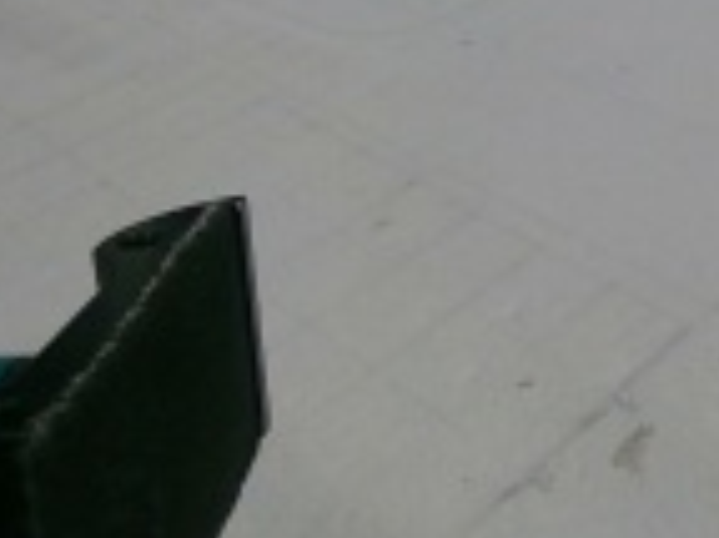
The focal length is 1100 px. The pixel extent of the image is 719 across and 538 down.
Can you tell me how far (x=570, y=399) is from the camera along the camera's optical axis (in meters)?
0.20

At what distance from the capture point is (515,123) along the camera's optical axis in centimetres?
27.2

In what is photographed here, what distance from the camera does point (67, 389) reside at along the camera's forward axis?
7.5 cm

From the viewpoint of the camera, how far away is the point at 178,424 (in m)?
0.09

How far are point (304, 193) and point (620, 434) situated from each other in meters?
0.10

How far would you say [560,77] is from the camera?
285 millimetres

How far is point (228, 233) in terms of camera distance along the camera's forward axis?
0.11 metres

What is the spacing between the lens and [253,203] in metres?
0.26

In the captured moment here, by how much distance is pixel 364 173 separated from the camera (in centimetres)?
26.4

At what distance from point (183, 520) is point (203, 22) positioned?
265 millimetres

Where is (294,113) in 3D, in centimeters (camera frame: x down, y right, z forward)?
(-4.1, -1.6, 28.8)

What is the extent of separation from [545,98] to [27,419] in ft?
0.74

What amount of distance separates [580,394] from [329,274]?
0.207 feet

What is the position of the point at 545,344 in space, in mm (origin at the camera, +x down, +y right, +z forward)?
(15, 36, 210)

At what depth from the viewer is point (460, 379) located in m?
0.21

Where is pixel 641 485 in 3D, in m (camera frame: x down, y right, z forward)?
(0.036, 0.048, 0.181)
